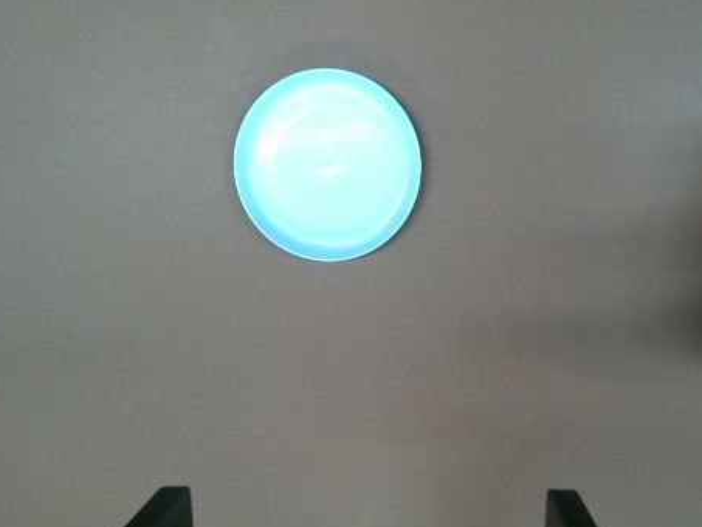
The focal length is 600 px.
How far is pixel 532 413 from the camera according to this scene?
2.039ft

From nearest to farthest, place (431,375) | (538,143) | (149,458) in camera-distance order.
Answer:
(538,143), (431,375), (149,458)

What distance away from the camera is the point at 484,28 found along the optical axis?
22.51 inches

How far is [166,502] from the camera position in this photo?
141 millimetres

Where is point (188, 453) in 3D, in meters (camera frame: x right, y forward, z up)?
(-0.183, 0.685, -0.215)

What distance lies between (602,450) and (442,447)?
0.173 metres

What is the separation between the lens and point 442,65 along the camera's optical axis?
1.911 ft

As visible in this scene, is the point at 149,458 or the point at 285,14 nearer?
the point at 285,14

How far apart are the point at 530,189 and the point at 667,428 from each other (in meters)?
0.296

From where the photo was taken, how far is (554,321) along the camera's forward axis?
1.980 feet

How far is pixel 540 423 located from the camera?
622 millimetres

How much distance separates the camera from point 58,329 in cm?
68.3

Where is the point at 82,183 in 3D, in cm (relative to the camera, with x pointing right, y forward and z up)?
(-27.6, 65.2, 8.2)

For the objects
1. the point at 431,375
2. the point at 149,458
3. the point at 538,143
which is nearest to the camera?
the point at 538,143

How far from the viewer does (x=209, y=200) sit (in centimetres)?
63.6

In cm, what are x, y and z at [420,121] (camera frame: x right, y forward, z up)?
(6.9, 59.3, 13.8)

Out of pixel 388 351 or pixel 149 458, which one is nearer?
pixel 388 351

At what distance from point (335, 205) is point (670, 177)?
33.1cm

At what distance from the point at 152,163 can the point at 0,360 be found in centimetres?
28.9

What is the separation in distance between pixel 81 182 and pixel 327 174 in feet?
0.852

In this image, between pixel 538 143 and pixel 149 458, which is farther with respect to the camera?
pixel 149 458

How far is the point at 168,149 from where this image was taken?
63.4 centimetres

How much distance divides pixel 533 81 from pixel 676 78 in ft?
0.442
